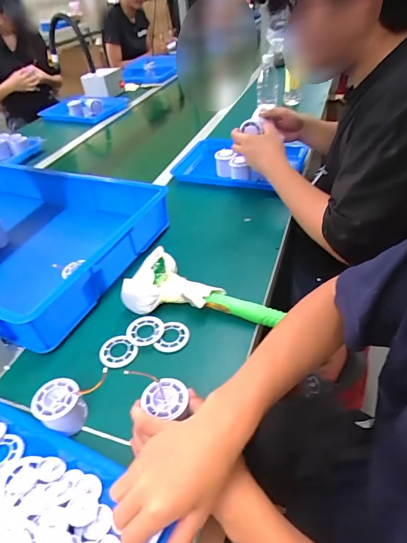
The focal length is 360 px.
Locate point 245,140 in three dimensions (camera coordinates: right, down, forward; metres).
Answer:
(0.097, -0.299, 0.815)

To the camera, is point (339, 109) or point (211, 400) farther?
point (339, 109)

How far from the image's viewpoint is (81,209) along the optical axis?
0.915m

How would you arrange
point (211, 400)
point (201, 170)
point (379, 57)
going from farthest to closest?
1. point (201, 170)
2. point (379, 57)
3. point (211, 400)

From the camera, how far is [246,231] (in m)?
0.832

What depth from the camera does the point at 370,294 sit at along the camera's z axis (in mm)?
372

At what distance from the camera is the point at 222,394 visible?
0.374 m

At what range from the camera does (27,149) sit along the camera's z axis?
4.359 feet

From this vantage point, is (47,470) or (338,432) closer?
(47,470)

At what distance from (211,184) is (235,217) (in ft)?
0.698

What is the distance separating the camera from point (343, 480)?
1.573ft

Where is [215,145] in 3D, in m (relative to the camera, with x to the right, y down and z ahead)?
(0.040, -0.417, 1.178)

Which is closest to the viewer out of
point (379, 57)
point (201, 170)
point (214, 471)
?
point (214, 471)

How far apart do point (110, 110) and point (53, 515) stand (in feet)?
6.393

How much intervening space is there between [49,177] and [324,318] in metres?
0.797

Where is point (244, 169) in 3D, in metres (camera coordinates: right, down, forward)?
(0.108, -0.268, 0.935)

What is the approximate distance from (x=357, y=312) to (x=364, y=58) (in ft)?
2.200

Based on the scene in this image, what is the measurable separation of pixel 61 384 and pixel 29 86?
2212mm

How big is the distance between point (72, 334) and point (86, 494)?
271 millimetres

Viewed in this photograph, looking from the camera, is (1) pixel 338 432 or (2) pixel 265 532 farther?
(1) pixel 338 432

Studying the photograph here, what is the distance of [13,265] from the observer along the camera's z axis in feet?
2.577

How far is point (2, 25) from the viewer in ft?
6.224

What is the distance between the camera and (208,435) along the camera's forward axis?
0.340 m
